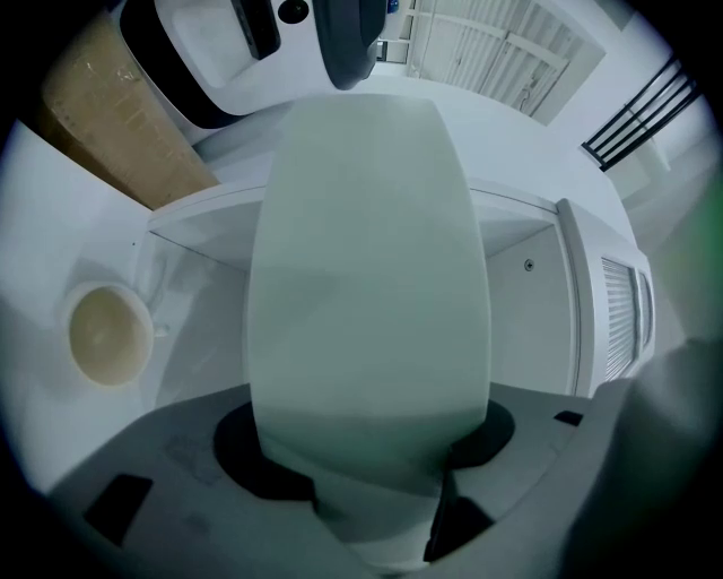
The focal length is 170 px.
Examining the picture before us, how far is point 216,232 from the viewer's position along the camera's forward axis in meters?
0.152

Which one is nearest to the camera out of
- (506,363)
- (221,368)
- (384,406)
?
(384,406)

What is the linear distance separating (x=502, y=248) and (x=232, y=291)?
0.449m

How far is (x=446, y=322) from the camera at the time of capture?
0.061 m

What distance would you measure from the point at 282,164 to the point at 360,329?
0.085m

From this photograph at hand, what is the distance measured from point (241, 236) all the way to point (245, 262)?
0.107 m

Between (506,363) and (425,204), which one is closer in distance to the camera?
(425,204)

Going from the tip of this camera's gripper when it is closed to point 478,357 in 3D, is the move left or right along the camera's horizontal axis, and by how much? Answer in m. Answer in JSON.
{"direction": "right", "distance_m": 0.039}

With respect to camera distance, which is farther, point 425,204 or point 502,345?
point 502,345

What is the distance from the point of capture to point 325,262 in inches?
2.46

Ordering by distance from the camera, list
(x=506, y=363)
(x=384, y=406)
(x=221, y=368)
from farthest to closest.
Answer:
(x=221, y=368) > (x=506, y=363) > (x=384, y=406)

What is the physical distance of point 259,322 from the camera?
0.198 ft

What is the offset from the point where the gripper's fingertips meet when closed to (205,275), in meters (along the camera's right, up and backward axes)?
(-0.261, 0.076, -0.104)

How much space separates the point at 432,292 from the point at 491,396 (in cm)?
6.3

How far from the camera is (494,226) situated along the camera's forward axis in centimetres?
14.5

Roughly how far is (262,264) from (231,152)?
0.749 metres

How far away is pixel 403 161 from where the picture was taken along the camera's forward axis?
6.8 centimetres

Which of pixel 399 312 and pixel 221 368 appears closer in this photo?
pixel 399 312

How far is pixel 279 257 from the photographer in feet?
0.207

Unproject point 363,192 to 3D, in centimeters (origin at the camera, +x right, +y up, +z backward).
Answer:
(0.0, 4.0, -6.6)

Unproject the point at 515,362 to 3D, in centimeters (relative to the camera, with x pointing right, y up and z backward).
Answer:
(19.7, -9.5, -16.7)

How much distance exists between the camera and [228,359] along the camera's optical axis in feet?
0.874

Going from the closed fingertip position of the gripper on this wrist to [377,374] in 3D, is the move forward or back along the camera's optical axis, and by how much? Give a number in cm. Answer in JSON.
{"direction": "back", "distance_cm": 5.2}

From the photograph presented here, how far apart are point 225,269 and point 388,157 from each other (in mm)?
325

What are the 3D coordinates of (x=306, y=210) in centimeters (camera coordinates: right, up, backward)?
(-2.4, 3.2, -6.5)

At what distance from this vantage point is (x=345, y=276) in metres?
0.062

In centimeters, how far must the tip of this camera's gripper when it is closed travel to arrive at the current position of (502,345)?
21.0
